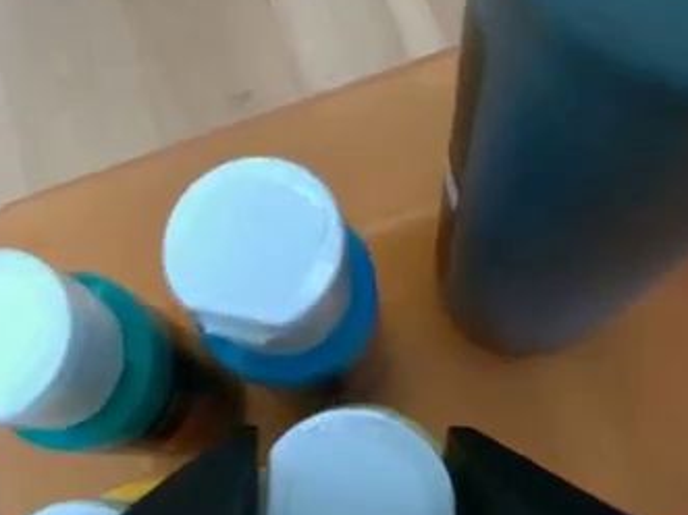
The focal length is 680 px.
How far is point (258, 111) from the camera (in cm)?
21.2
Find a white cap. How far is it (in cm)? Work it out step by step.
Location: (15, 339)
Endpoints: (11, 421), (23, 251)
Apparent span = sqrt((23 - 11)**2 + (421 - 251)**2) = 170 px
Actual span ~ 2.5 cm
Depth = focal length * actual span / apparent span = 680 * 2.5 / 170 = 10.0 cm
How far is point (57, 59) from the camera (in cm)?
22.7
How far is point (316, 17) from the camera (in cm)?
21.5
